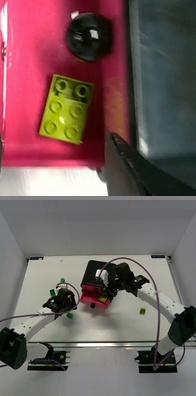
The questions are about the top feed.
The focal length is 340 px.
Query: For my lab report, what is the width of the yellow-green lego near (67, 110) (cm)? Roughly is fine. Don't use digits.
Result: Three centimetres.
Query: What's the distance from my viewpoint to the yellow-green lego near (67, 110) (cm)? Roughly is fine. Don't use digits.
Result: Twenty-six centimetres.
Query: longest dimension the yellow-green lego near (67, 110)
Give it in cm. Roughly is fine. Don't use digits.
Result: Five centimetres.
